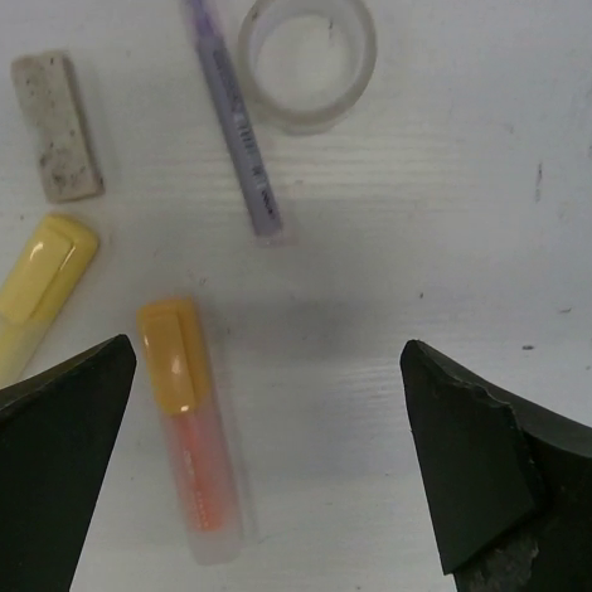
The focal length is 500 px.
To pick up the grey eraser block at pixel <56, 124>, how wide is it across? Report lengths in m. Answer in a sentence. A gripper closing on the grey eraser block at pixel <56, 124> needs an opening of about 0.019 meters.
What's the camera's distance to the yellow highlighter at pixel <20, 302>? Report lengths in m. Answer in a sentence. The camera depth at the yellow highlighter at pixel <20, 302> is 0.192 meters.
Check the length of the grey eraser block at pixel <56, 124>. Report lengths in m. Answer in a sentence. A ruler laid along the grey eraser block at pixel <56, 124> would read about 0.054 meters.
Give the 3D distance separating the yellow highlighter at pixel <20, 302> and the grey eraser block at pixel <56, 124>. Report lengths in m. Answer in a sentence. The actual distance between the yellow highlighter at pixel <20, 302> and the grey eraser block at pixel <56, 124> is close to 0.070 meters.
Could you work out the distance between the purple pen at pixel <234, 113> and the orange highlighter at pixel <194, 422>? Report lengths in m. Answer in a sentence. Measured in 3D, the distance from the purple pen at pixel <234, 113> to the orange highlighter at pixel <194, 422> is 0.123 meters.
